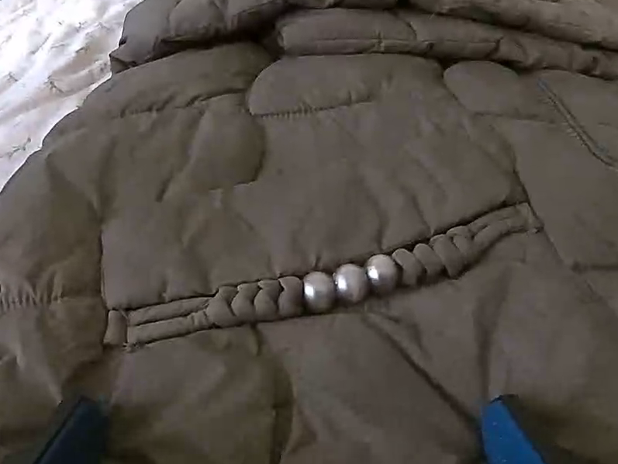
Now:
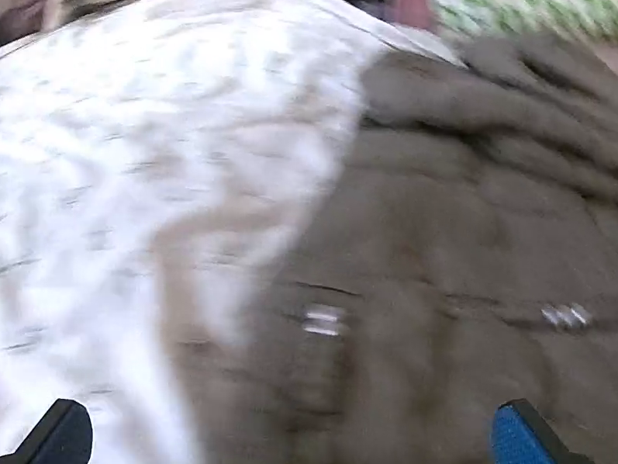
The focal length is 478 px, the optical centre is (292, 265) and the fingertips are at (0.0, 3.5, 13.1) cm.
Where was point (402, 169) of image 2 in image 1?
[112, 114]
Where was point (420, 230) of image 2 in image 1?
[108, 198]
